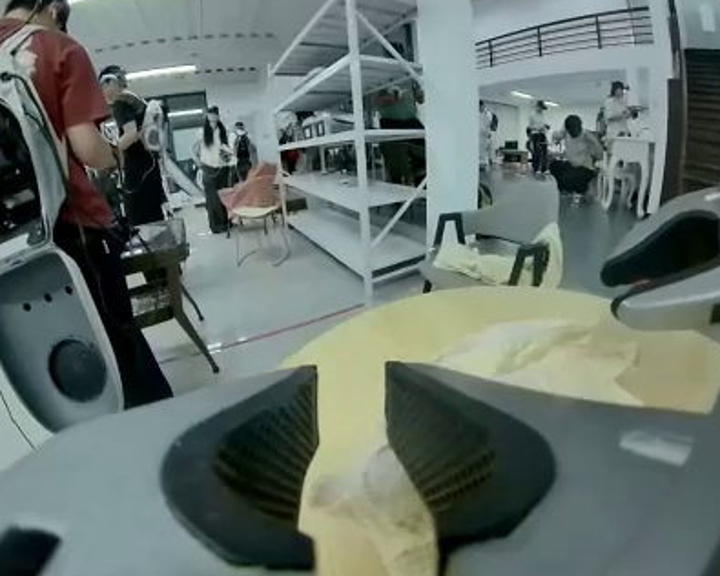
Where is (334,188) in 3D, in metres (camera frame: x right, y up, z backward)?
(-0.205, 0.802, -2.110)

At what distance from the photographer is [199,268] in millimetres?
2297

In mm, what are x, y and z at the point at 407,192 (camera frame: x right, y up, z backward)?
(335, 653, -1801)

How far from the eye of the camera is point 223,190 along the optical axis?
2.892m

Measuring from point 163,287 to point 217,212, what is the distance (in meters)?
2.211

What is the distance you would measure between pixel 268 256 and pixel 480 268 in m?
2.041

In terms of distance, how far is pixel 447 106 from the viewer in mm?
1287

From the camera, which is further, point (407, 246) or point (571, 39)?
point (571, 39)

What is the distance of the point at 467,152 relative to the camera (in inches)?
56.27

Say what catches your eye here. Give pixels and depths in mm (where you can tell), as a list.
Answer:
- pants (394,513)
- chair (489,261): 992 mm
- white machine (51,339)
- pillar (445,82): 1227 mm
- backpack rig (37,119)

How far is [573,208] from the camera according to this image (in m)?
2.596

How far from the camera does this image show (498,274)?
0.940 metres

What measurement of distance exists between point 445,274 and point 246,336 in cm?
111.3

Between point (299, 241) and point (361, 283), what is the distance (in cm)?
116.1

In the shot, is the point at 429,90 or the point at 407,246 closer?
the point at 429,90

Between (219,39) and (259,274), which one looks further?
(219,39)

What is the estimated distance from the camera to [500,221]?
1.133 m

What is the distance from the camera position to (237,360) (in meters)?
1.333
